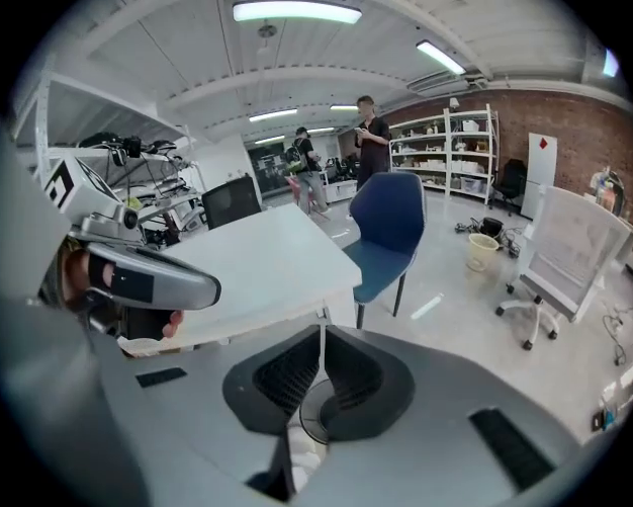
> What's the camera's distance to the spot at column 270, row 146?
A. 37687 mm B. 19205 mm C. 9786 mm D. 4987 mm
D
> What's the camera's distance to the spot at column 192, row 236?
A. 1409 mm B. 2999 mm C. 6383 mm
A
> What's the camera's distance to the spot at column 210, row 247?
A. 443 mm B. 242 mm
A
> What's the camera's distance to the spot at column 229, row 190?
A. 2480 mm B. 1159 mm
B
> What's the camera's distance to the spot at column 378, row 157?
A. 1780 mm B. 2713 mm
A
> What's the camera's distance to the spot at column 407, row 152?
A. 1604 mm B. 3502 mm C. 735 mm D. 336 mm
B
